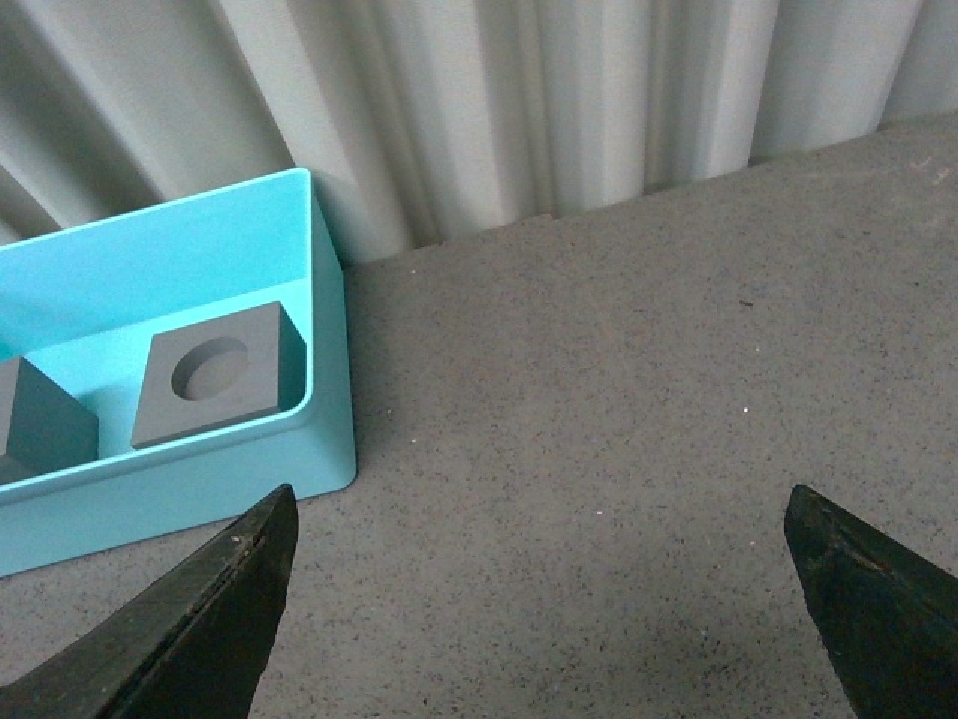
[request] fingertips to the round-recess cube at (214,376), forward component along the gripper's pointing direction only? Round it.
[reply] Approximately 0.25 meters.
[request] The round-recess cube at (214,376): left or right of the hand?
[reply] Going by the photo, left.
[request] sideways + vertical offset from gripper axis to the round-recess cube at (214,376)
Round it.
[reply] The gripper should go 0.18 meters to the left and 0.12 meters down.
